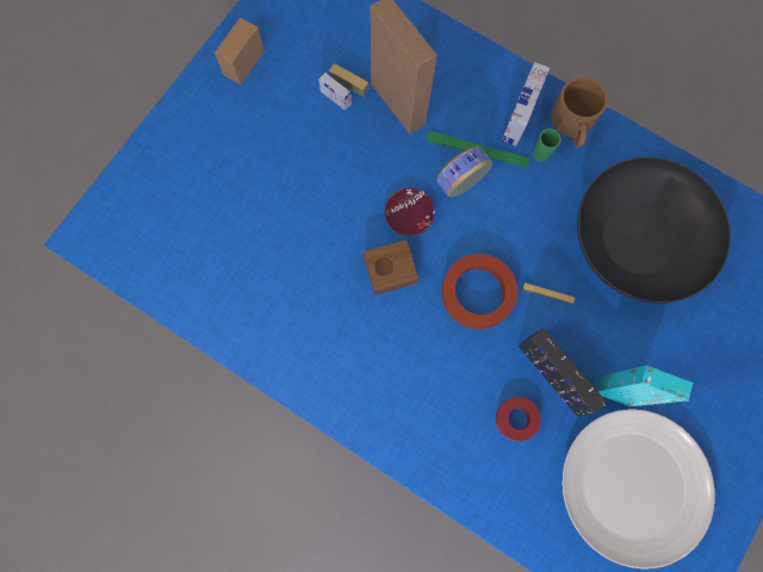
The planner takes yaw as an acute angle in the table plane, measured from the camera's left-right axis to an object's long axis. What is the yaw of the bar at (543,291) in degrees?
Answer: approximately 17 degrees
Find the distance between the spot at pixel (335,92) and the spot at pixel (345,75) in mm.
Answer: approximately 44 millimeters
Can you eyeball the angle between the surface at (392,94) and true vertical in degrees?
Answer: approximately 0 degrees
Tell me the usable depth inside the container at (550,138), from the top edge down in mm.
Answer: approximately 52 millimeters
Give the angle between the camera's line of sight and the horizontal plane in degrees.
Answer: approximately 77 degrees
